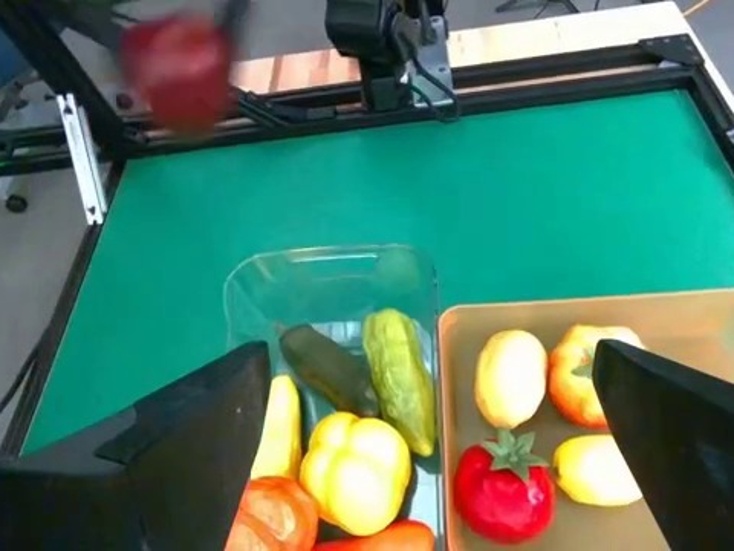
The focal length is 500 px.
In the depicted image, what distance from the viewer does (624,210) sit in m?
0.496

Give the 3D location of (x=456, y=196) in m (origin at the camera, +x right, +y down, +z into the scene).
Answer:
(0.100, -0.087, 0.545)

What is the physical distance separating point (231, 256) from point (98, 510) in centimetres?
51.9

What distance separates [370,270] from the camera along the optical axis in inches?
16.35

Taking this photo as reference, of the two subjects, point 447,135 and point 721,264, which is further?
point 447,135

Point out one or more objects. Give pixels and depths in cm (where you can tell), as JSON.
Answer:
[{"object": "orange-yellow fruit", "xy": [584, 372]}, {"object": "yellow bell pepper", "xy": [352, 466], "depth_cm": 32.7}, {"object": "clear bin", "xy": [332, 276]}, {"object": "yellow lemon", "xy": [511, 377], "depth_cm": 37.3}, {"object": "green calyx", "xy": [513, 453], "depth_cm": 33.7}]

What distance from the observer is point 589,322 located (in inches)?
15.54

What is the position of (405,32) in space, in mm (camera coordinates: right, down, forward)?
(44, -268, 543)

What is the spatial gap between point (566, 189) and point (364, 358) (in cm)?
28.8

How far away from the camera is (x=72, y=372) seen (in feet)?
1.678

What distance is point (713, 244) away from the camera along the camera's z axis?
45.7 centimetres

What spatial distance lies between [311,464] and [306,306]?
157 millimetres

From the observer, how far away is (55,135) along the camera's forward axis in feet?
2.331

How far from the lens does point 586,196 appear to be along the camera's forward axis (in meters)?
0.514

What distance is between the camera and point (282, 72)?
72.5 centimetres

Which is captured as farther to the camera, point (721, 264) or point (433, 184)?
point (433, 184)

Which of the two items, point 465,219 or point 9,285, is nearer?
point 465,219

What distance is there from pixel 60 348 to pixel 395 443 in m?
0.390
